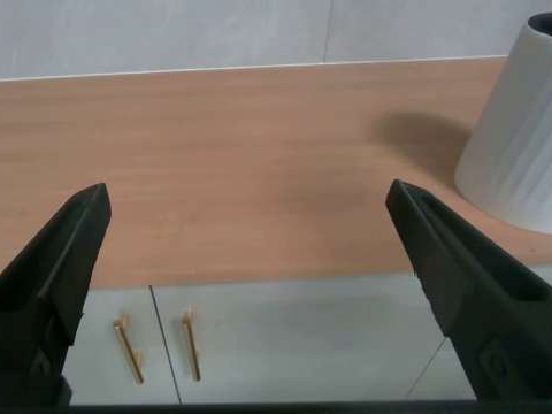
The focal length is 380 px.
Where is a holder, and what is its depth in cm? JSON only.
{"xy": [535, 115], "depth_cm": 38.5}
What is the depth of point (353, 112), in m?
0.683
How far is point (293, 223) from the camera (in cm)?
45.9
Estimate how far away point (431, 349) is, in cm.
58.0
